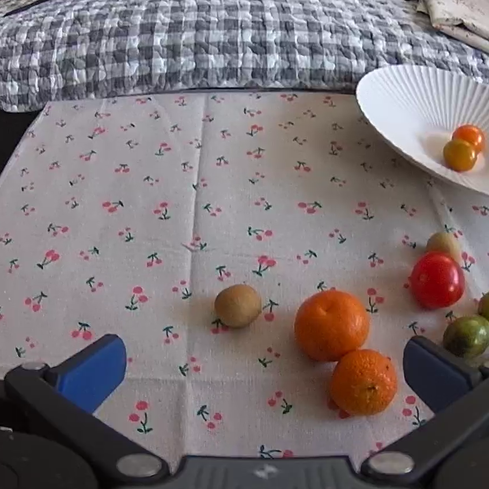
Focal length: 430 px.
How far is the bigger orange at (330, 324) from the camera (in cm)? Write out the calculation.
Real size ≈ 4.3 cm
Edge pixels: (296, 343), (363, 306)
Size in the image = sqrt((363 - 296)^2 + (343 - 306)^2) = 77 px
Depth = focal length * real size / size in the image = 430 * 4.3 / 77 = 24.0 cm
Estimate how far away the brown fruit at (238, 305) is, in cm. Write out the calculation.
Real size ≈ 2.9 cm
Edge pixels: (215, 315), (260, 297)
Size in the image = sqrt((260 - 215)^2 + (315 - 297)^2) = 48 px
Depth = focal length * real size / size in the image = 430 * 2.9 / 48 = 26.0 cm
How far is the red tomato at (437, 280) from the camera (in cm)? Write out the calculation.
Real size ≈ 3.7 cm
Edge pixels: (420, 307), (452, 259)
Size in the image = sqrt((452 - 420)^2 + (307 - 259)^2) = 58 px
Depth = focal length * real size / size in the image = 430 * 3.7 / 58 = 27.4 cm
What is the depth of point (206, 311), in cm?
26.6
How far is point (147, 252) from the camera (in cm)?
29.4
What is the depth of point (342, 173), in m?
0.359
